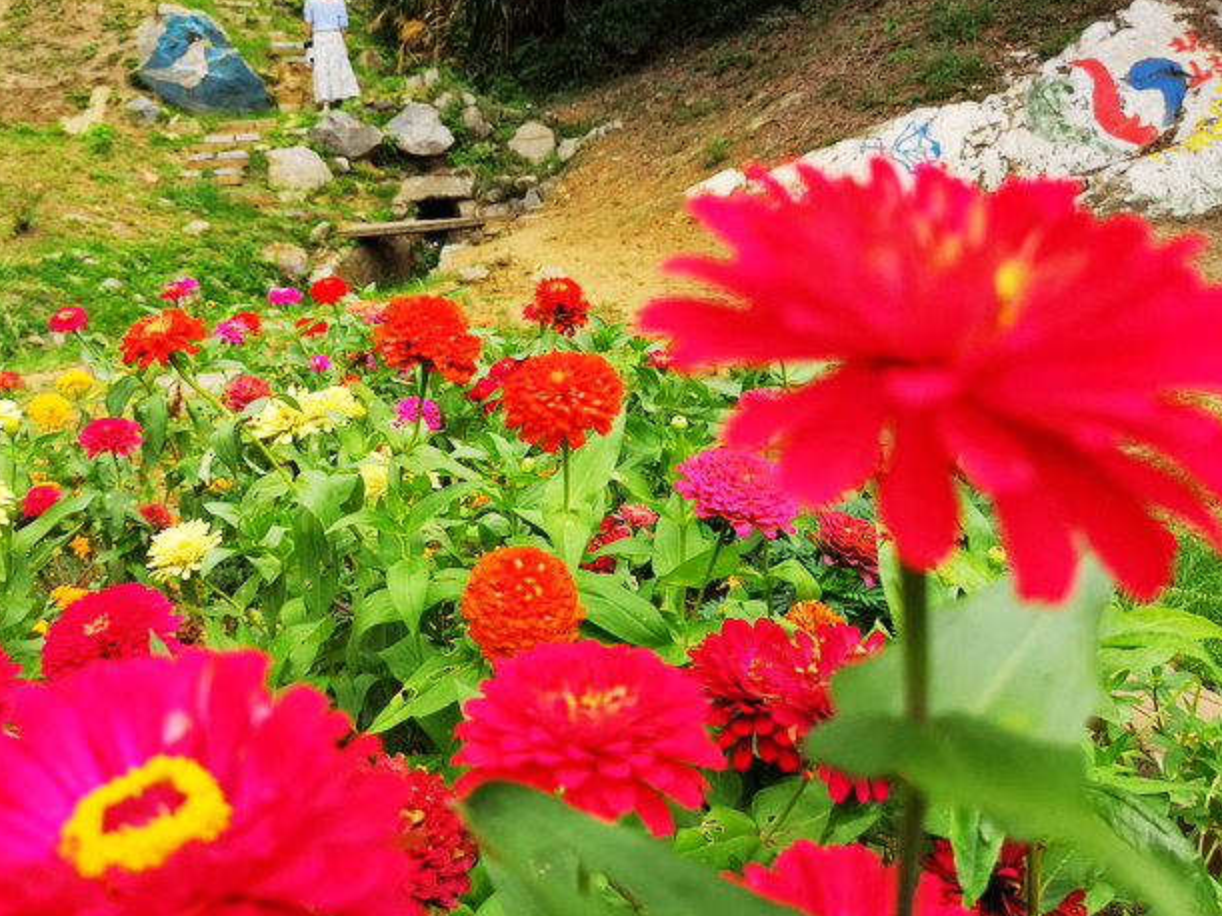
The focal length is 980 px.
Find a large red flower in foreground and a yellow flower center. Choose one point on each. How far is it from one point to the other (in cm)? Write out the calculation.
Large red flower in foreground: at (985, 365), depth ≈ 14.6 cm
Yellow flower center: at (145, 817), depth ≈ 15.5 cm
Gap across the image ≈ 14.7 cm
Depth gap = 15.5 - 14.6 = 0.9 cm
Distance = √(gap across the image² + depth gap²) = √(14.7² + 0.9²) = 14.7 cm
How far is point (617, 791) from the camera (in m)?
0.185
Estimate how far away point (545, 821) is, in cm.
15.5
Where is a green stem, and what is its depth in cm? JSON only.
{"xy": [909, 795], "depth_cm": 14.7}
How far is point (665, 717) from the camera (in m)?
0.187
